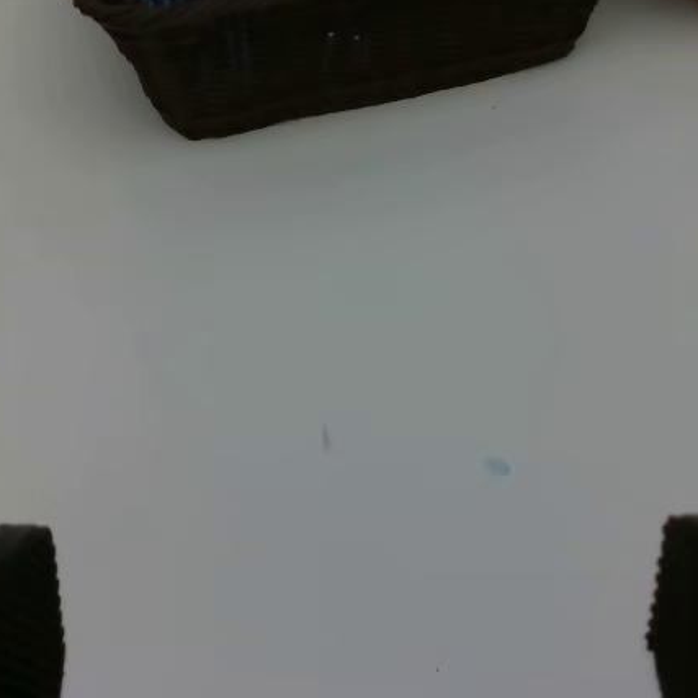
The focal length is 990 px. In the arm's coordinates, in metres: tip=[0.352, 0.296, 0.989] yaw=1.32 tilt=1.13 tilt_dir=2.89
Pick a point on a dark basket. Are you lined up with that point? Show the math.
Dark basket: pixel (352, 28)
Spot straight below the gripper: below the picture
Offset right in the picture: about 0.012 m
Offset up in the picture: about 0.354 m
Picture right, in the arm's axes = (cos(yaw), sin(yaw)) = (cos(1.32), sin(1.32)) = (0.248, 0.969)
Picture up, in the arm's axes = (-sin(yaw), cos(yaw)) = (-0.969, 0.248)
Move = offset right * picture right + offset up * picture up = 0.012 * (0.248, 0.969) + 0.354 * (-0.969, 0.248) = (-0.340, 0.099) m
Target = tip + move = (0.352, 0.296) + (-0.340, 0.099) = (0.012, 0.395) m
Distance to move = sqrt((-0.340)^2 + 0.099^2) = 0.354 m
Lined up (within 0.02 m)? 0.354 >= 0.02, so no
